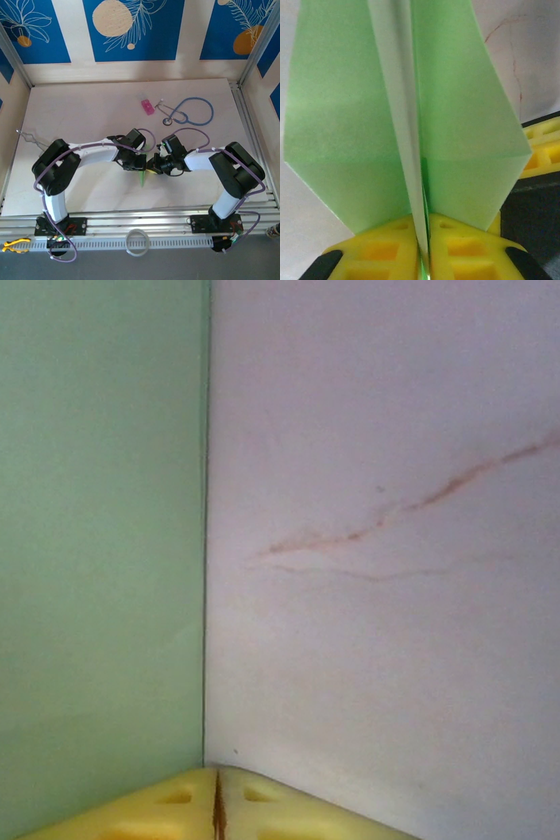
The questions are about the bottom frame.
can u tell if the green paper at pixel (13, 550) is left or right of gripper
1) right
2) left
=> 2
